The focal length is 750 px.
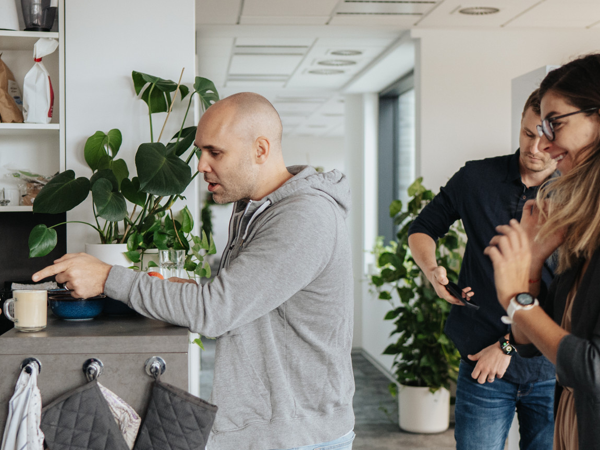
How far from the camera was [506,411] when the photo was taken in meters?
2.37

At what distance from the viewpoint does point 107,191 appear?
81.2 inches

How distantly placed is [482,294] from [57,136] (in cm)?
163

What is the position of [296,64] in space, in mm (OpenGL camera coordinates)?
(-40, 1430, -6768)

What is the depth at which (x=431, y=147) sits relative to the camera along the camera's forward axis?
18.2 feet

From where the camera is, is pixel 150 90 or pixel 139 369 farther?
pixel 150 90

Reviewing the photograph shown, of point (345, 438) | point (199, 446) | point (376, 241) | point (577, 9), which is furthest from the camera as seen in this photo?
point (376, 241)

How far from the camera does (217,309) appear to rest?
4.54 ft

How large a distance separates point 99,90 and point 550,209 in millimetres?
1599

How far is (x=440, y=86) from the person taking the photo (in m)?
5.58

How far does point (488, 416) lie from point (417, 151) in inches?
137

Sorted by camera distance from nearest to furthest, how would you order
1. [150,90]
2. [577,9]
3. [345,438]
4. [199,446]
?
1. [199,446]
2. [345,438]
3. [150,90]
4. [577,9]

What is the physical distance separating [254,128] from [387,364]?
5590 mm

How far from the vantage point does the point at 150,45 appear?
253 centimetres

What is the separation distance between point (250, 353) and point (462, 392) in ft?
3.66

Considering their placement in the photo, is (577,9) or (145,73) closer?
(145,73)

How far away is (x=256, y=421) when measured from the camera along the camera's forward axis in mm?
1501

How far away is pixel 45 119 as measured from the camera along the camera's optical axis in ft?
8.47

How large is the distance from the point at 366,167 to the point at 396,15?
2.65 metres

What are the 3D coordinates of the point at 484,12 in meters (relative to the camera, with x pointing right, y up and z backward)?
(1.22, 1.41, -5.17)

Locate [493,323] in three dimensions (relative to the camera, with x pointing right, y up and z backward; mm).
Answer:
(590, -301, -2315)

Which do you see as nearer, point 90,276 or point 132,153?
point 90,276

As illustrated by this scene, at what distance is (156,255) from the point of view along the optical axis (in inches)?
86.8
